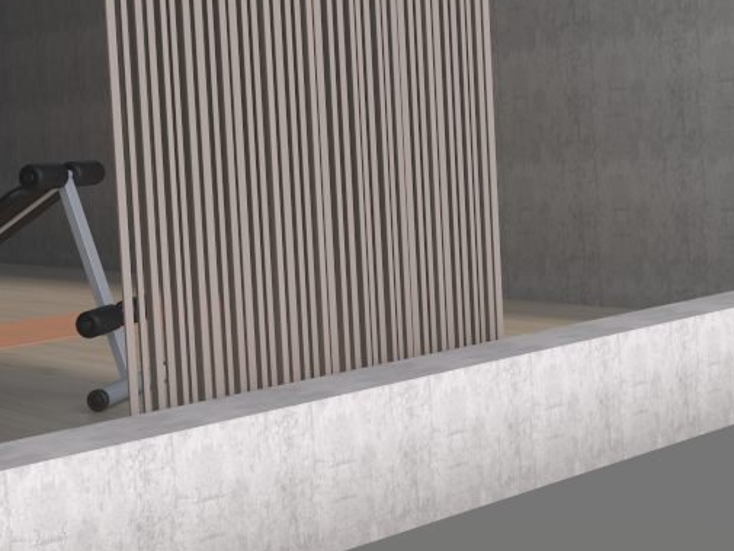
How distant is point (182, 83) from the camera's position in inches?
101

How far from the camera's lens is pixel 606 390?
10.5 feet

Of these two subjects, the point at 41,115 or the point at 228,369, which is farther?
the point at 41,115

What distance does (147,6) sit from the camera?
246cm

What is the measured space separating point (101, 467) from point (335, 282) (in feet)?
2.84

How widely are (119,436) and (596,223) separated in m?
3.65

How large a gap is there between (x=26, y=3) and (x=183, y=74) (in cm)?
674

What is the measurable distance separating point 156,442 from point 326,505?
0.44 metres

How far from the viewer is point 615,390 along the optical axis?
3.21 metres

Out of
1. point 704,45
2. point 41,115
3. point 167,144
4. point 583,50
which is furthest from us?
point 41,115

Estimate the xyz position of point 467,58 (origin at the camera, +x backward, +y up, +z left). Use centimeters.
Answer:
(-312, 52, -24)

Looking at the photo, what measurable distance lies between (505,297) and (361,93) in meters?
3.24

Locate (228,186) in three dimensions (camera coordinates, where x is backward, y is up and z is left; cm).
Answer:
(-262, 18, 28)

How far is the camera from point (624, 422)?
10.6ft

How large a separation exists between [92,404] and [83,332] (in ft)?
0.71

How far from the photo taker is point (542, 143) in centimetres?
575

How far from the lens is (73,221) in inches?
157

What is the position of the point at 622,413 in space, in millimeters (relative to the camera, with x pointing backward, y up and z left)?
(-3236, -334, -617)

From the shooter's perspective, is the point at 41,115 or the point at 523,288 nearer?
the point at 523,288

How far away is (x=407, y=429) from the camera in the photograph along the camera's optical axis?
8.90 ft

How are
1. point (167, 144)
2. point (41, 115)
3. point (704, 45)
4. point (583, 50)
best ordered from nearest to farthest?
point (167, 144) → point (704, 45) → point (583, 50) → point (41, 115)

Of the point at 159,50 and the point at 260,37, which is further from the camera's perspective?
the point at 260,37

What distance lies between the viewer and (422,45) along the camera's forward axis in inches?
118
